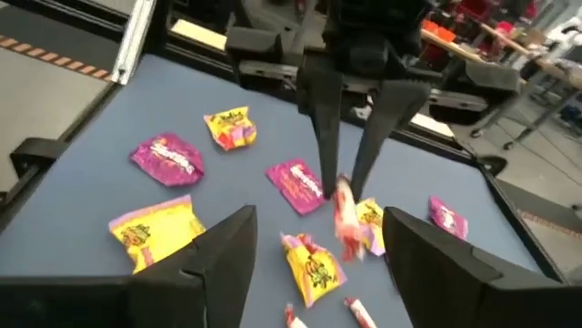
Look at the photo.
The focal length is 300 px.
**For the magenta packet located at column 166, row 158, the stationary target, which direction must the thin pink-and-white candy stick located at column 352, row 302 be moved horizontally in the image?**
left

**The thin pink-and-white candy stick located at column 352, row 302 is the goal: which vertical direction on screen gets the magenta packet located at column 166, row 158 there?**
down

